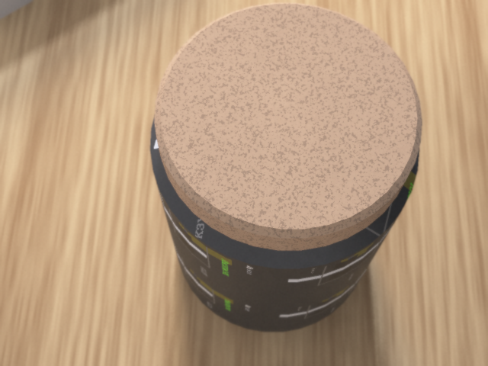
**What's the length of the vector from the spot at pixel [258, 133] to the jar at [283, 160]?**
1.1cm

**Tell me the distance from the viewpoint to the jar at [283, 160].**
19.8cm

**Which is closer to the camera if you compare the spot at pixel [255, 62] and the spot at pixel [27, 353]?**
the spot at pixel [255, 62]

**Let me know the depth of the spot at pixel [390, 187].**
19.5cm

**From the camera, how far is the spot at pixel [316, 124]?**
20.3cm

